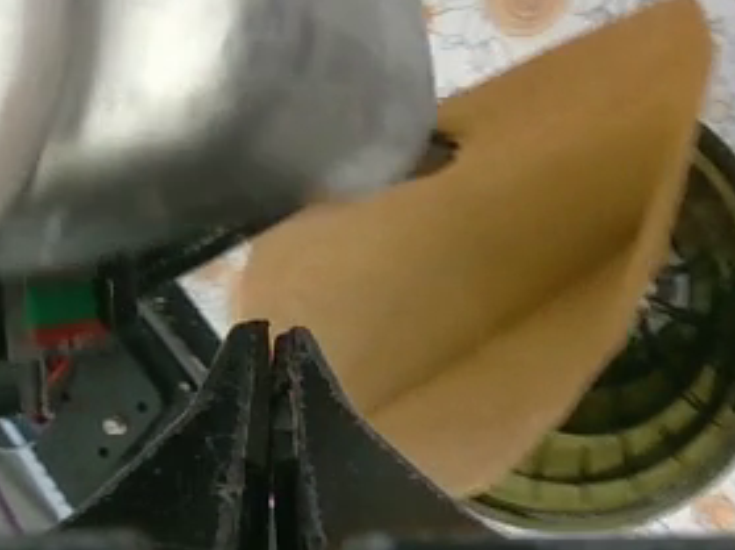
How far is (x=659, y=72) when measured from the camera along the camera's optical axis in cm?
18.4

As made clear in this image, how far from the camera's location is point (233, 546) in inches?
2.98

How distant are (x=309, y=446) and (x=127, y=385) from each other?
0.479m

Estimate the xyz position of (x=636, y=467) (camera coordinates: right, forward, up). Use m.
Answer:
(0.062, 0.249, -0.045)

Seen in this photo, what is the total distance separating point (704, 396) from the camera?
0.813 feet

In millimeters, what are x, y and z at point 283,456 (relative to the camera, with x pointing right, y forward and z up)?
(-8, 98, -17)

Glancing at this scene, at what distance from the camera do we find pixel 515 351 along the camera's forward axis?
23.7 centimetres

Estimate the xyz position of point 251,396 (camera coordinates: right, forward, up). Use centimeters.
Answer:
(-1.3, 11.3, -1.3)

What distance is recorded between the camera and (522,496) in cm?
25.4

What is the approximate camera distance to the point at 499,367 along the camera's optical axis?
237 mm

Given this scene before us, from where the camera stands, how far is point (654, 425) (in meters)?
0.258

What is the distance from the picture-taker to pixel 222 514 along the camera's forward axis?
0.270 ft

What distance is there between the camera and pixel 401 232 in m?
0.237
